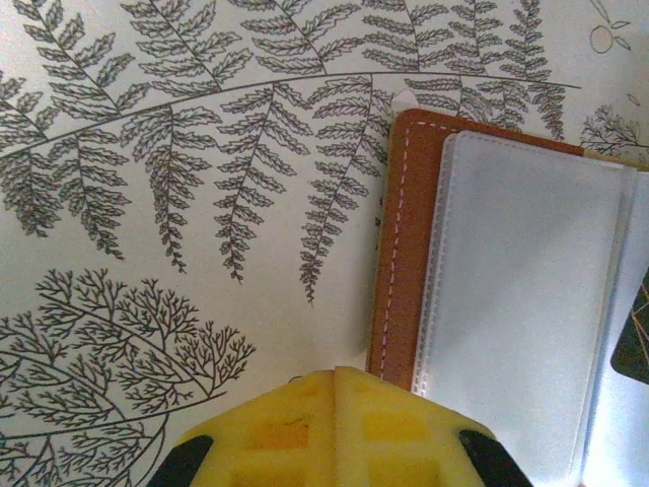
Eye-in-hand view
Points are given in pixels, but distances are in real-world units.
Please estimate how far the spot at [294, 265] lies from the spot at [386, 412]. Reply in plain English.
The segment joining the spot at [294, 265] and the spot at [386, 412] has a length of 39 mm.
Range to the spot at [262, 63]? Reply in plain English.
The spot at [262, 63] is at a depth of 89 mm.
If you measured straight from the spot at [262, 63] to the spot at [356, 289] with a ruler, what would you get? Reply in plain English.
Taking depth into account, the spot at [262, 63] and the spot at [356, 289] are 58 mm apart.
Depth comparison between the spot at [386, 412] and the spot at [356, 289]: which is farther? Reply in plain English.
Ranking the spot at [386, 412] and the spot at [356, 289] by depth, the farther comes out as the spot at [356, 289].
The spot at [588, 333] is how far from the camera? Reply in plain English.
The spot at [588, 333] has a depth from the camera of 111 mm.
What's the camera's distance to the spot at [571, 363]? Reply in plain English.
From where the picture was taken, the spot at [571, 363] is about 110 mm away.
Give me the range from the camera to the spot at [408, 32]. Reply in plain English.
Relative to the camera, the spot at [408, 32] sits at a depth of 98 mm.
